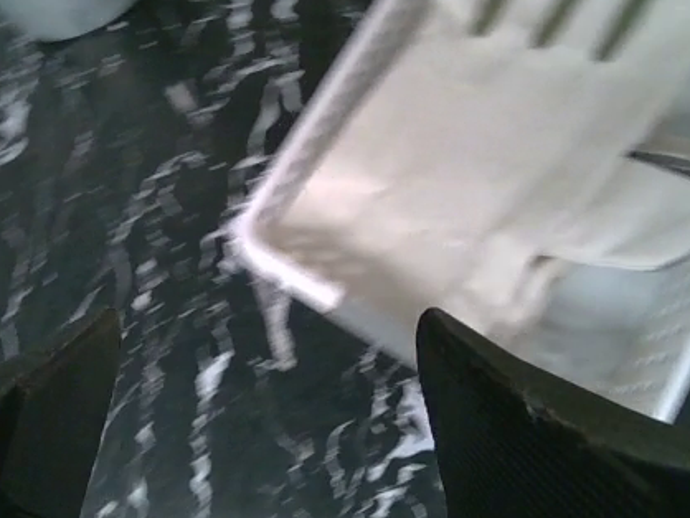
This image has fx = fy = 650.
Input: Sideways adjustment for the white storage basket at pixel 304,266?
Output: Estimate: 0.6 inches right.
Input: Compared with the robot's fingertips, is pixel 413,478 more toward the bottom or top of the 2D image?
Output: Pixel 413,478 is nearer the bottom of the 2D image than the robot's fingertips.
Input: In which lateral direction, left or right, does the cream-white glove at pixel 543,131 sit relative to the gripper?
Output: I'm going with right.
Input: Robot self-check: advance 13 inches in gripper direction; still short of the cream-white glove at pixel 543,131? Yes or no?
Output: No.
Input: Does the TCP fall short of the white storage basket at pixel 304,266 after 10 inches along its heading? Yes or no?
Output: No.
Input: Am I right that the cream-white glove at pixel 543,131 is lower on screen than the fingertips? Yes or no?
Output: No.
